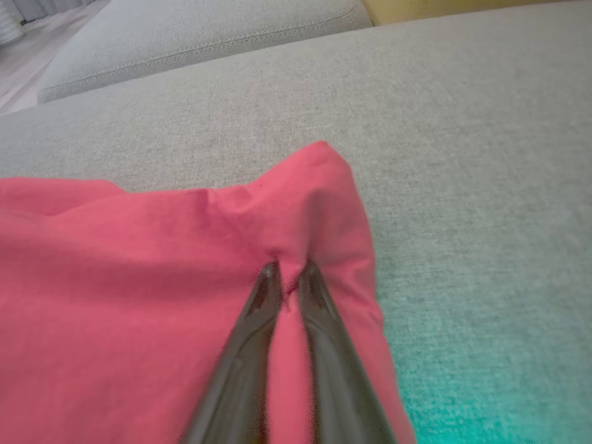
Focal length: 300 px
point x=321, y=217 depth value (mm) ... 95
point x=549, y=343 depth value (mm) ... 84
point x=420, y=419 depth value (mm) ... 75
